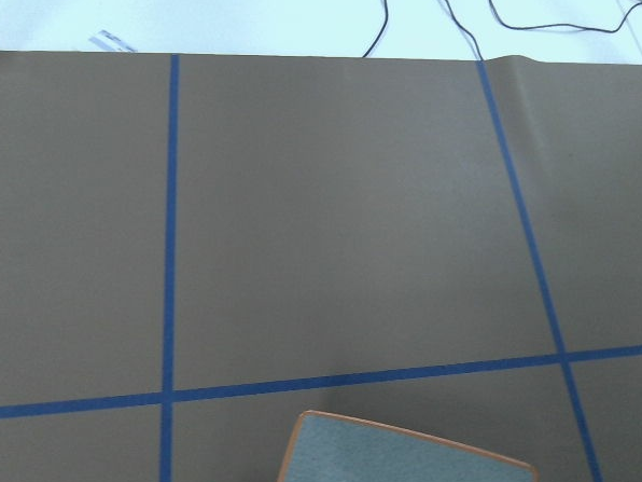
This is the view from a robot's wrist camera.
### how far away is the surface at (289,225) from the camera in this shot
about 54.2 centimeters

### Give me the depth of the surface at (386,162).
about 59.5 centimeters

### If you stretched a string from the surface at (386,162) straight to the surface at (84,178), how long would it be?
about 33.5 centimeters

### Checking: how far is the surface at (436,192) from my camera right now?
about 58.8 centimeters

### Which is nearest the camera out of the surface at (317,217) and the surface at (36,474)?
the surface at (36,474)

